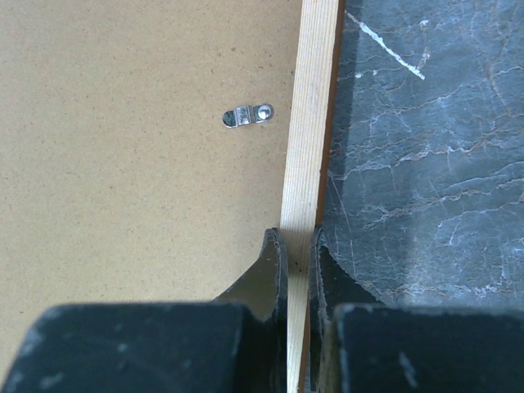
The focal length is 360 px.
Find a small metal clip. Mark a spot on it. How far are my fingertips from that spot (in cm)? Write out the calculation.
Where the fingertips would meet: at (300, 237), depth ≈ 15.0 cm
Small metal clip: at (246, 115), depth ≈ 15.6 cm
Forward = object depth - fingertip depth = 15.6 - 15.0 = 0.6 cm
Right of the fingertips ≈ -2.4 cm
Down from the fingertips ≈ -5.3 cm
Distance = sqrt(forward^2 + right^2 + down^2) = sqrt(0.6^2 + (-2.4)^2 + (-5.3)^2) = 5.8 cm
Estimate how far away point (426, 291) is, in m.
0.155
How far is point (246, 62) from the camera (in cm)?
15.7
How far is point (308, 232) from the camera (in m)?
0.136
